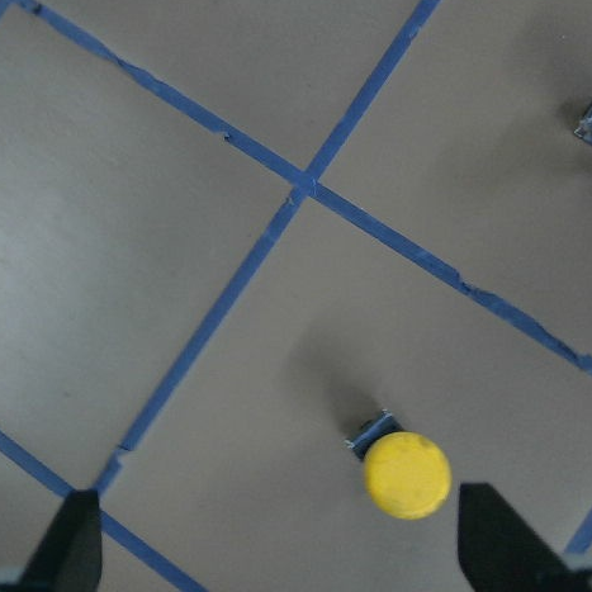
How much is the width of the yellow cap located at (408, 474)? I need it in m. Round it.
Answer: about 0.04 m
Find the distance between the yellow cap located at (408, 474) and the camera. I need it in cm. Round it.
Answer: about 28 cm
